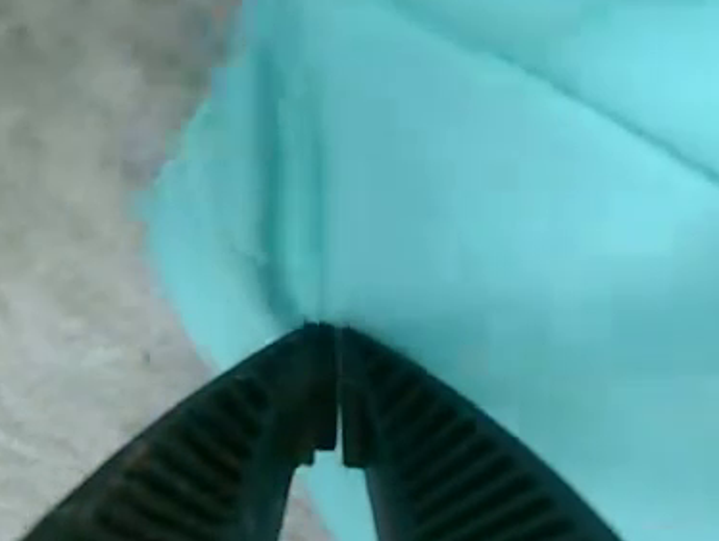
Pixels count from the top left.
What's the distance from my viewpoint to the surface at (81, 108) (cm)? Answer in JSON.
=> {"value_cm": 11.1}
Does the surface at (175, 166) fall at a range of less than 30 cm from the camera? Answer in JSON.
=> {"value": true}
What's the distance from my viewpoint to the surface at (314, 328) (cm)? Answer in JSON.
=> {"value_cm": 13.1}
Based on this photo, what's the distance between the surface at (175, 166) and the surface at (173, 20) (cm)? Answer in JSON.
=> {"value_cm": 2.1}
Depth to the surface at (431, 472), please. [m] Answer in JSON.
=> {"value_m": 0.103}
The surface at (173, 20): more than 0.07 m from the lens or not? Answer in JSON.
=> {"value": true}
